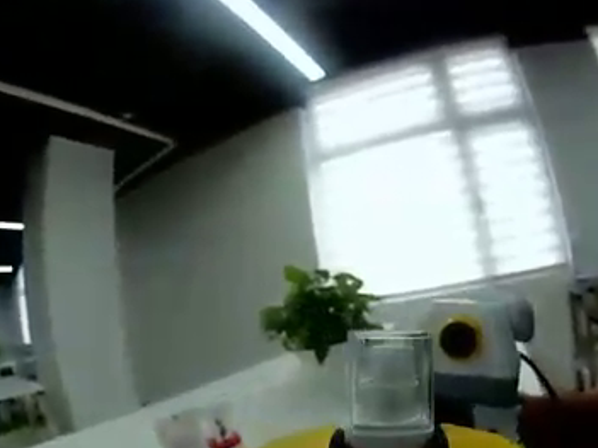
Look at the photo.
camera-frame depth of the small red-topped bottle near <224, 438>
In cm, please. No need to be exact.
38 cm
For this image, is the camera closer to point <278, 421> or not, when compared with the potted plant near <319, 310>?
yes
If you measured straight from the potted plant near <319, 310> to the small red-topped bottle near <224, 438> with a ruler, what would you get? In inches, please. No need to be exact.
25 in
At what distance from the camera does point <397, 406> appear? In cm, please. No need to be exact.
10 cm
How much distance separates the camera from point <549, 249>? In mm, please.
1921 mm
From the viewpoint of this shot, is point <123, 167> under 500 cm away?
yes
